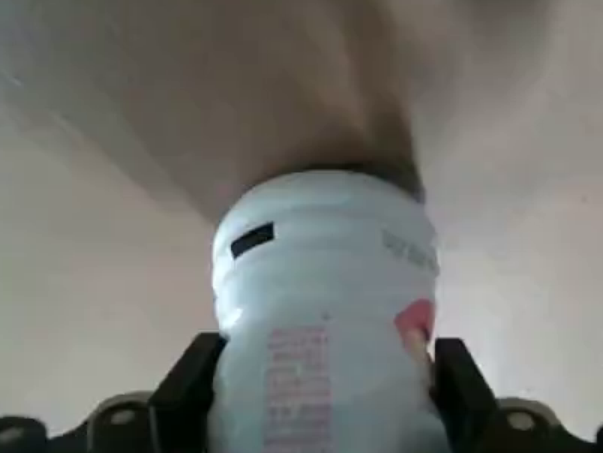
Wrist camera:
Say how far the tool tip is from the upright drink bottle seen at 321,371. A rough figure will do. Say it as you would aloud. forty-five millimetres
